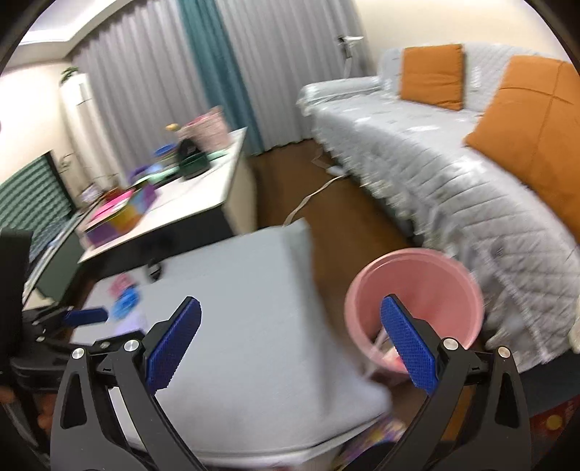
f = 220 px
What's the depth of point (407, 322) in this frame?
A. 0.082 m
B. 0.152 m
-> A.
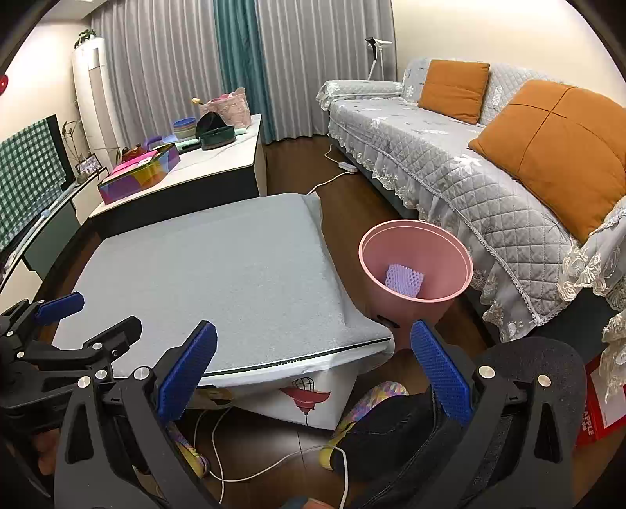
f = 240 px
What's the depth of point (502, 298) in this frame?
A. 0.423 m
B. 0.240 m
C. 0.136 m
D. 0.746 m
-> A.
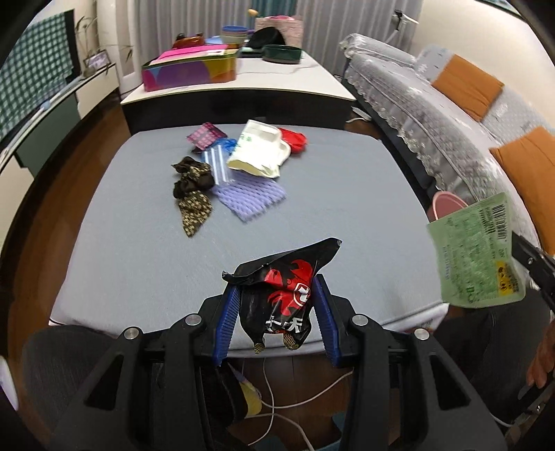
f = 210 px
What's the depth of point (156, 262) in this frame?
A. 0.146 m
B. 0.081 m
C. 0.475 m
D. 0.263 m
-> D.
